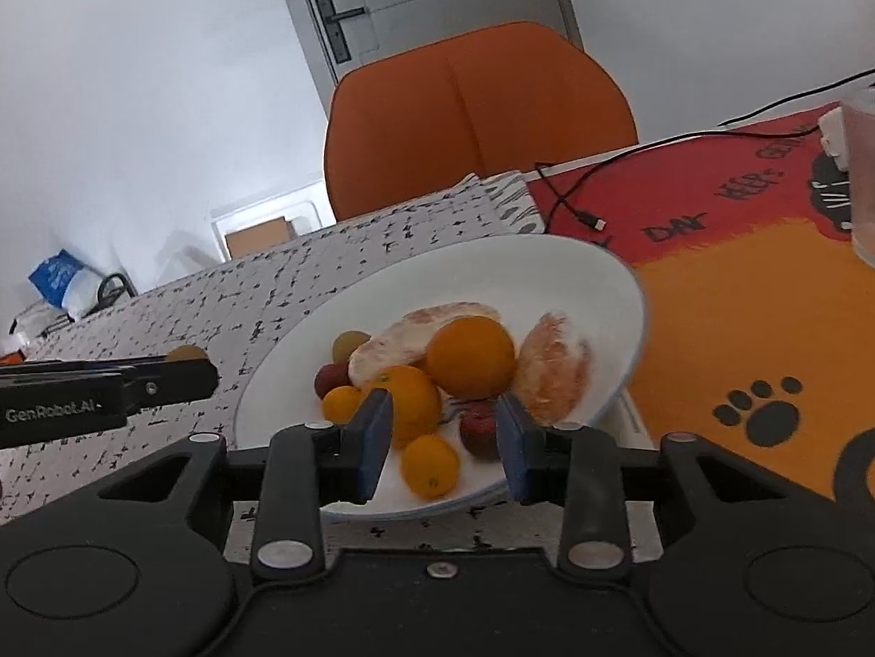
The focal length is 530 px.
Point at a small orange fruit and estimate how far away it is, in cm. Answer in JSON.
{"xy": [430, 465], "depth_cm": 19.3}
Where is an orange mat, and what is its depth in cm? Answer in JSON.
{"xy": [781, 318], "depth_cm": 24.6}
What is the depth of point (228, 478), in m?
0.085
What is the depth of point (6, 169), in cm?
160.6
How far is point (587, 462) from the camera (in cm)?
8.3
